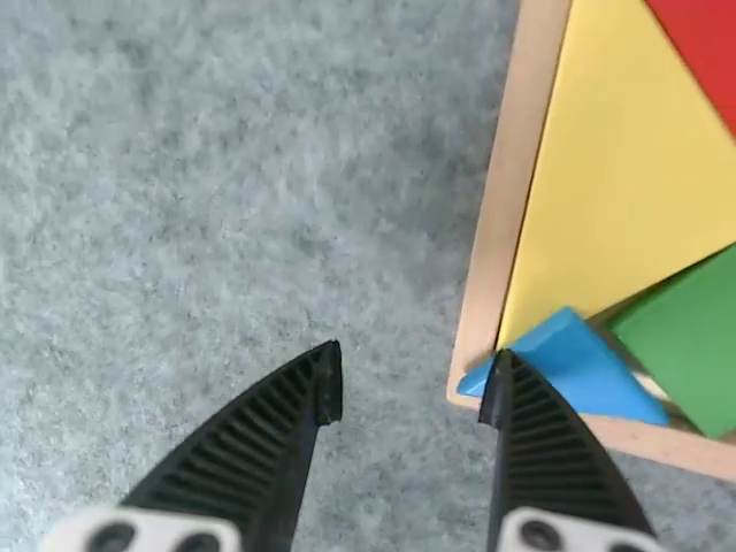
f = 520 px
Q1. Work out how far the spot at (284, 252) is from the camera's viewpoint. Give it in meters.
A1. 0.15 m

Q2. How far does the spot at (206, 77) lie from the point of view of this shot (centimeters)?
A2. 14 cm

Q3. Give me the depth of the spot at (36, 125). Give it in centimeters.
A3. 16 cm

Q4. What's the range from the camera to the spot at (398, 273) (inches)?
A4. 6 in

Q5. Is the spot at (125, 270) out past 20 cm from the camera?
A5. No

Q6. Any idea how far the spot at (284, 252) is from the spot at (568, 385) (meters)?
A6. 0.08 m

